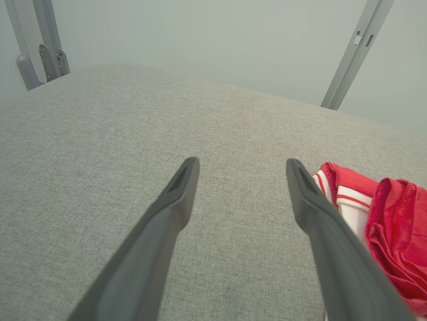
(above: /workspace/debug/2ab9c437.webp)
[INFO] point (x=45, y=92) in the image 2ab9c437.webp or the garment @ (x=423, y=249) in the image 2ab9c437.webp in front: the garment @ (x=423, y=249) in the image 2ab9c437.webp
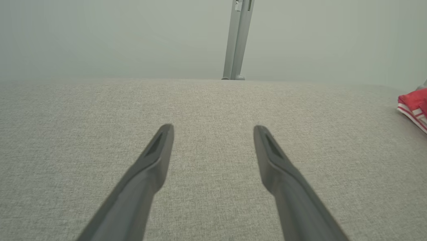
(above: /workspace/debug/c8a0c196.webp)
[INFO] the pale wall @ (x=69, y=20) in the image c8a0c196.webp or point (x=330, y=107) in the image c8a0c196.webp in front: point (x=330, y=107) in the image c8a0c196.webp
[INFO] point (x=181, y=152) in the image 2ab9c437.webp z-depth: 10.2 inches
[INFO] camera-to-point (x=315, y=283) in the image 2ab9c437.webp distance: 6.7 inches
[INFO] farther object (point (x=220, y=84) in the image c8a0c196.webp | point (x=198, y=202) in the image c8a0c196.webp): point (x=220, y=84) in the image c8a0c196.webp
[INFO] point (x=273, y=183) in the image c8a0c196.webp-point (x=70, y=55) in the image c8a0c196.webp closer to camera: point (x=273, y=183) in the image c8a0c196.webp
